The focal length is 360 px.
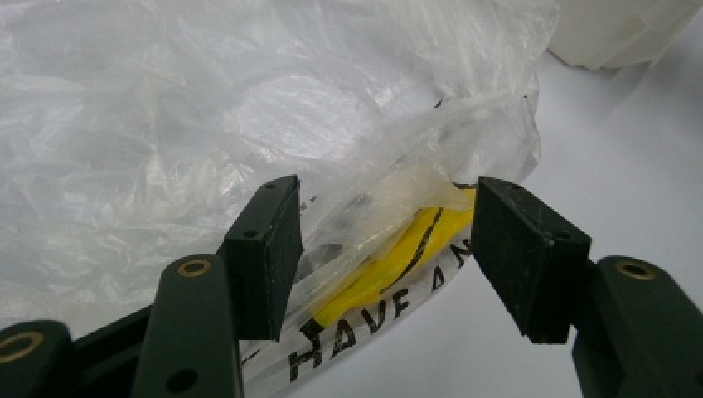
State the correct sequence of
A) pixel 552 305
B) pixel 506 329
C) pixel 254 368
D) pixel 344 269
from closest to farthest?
1. pixel 552 305
2. pixel 254 368
3. pixel 344 269
4. pixel 506 329

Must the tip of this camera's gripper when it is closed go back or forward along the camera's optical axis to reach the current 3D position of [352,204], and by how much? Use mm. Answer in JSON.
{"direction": "forward", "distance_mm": 28}

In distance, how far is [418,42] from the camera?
0.728ft

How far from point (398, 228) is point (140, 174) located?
0.363 ft

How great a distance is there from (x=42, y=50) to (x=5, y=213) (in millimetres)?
94

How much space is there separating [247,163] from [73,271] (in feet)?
0.25

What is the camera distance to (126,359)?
6.3 centimetres

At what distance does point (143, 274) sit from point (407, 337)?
4.36 inches

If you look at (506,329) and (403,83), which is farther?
(403,83)

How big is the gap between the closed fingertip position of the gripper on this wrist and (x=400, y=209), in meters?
0.03

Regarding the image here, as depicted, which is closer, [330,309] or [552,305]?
[552,305]

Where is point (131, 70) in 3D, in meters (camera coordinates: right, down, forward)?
(-0.111, -0.065, 0.181)

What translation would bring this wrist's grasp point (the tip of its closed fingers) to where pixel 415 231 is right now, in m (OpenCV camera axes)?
(0.015, 0.010, 0.027)

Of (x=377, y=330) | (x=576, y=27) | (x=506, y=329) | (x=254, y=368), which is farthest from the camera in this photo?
(x=576, y=27)

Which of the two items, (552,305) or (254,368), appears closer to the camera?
(552,305)

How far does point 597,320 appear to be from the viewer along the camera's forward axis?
6.6cm

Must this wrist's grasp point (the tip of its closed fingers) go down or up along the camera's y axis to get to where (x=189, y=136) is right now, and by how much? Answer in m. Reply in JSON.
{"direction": "up", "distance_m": 0.031}

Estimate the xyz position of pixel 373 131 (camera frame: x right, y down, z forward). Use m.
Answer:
(0.013, -0.039, 0.207)

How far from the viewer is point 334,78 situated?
221 millimetres

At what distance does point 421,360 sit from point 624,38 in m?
0.27

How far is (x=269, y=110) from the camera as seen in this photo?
198 millimetres

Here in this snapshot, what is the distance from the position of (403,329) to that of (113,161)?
148mm

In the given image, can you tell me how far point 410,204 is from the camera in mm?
142

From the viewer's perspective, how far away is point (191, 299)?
6.3 cm

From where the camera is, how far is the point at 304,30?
23.6cm

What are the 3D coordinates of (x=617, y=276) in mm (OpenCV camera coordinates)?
(50, 14, 66)

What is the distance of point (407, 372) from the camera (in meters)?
0.15
